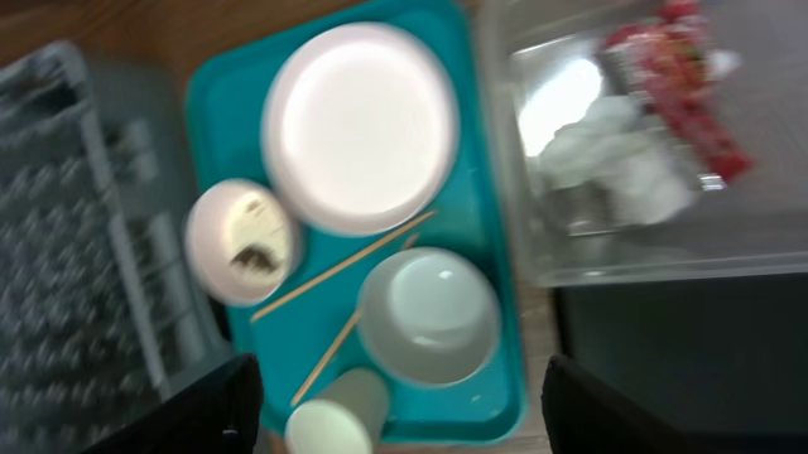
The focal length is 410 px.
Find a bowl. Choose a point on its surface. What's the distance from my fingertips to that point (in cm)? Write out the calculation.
Where the fingertips would meet: at (399, 375), depth ≈ 9.5 cm
Bowl: at (243, 244), depth ≈ 42.6 cm
Forward = object depth − fingertip depth = 42.6 − 9.5 = 33.1 cm
Right of the fingertips ≈ -16.3 cm
Down from the fingertips ≈ -1.5 cm
Straight-line distance = √(forward² + right² + down²) = √(33.1² + (-16.3)² + (-1.5)²) = 36.9 cm
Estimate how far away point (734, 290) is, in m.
0.306
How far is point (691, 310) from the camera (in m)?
0.317
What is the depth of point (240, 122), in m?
0.429
